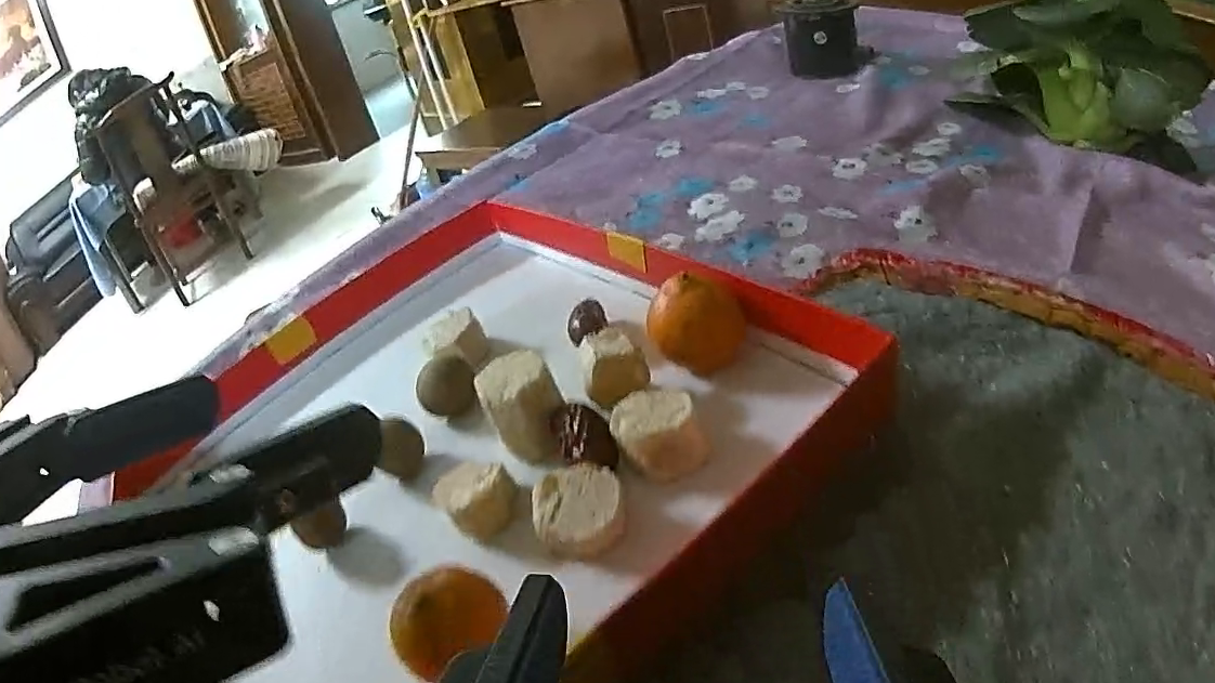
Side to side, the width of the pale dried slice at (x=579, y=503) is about 27 millimeters.
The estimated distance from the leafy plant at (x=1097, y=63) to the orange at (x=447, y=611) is 407 millimeters.
